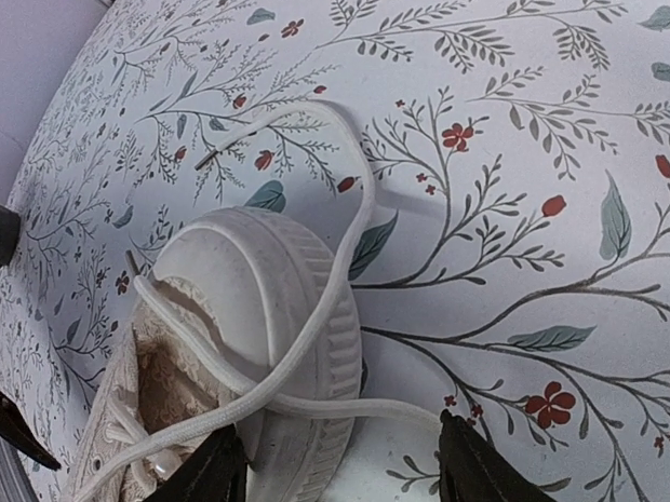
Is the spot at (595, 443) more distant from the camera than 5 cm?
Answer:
yes
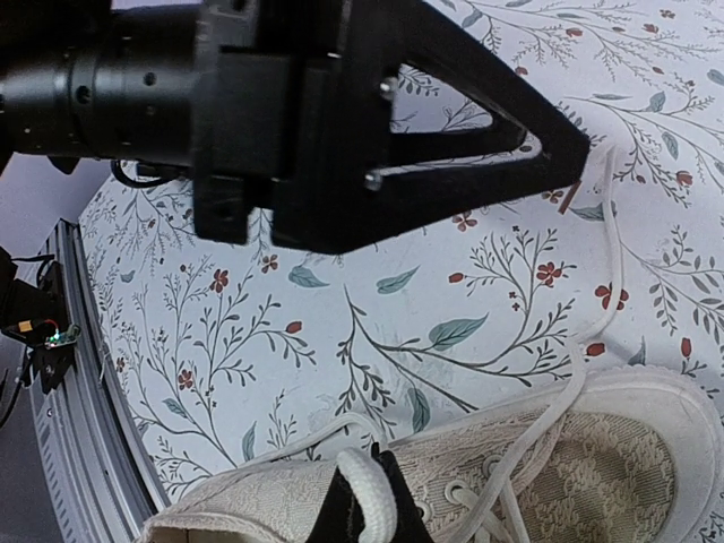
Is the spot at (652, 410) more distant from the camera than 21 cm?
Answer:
no
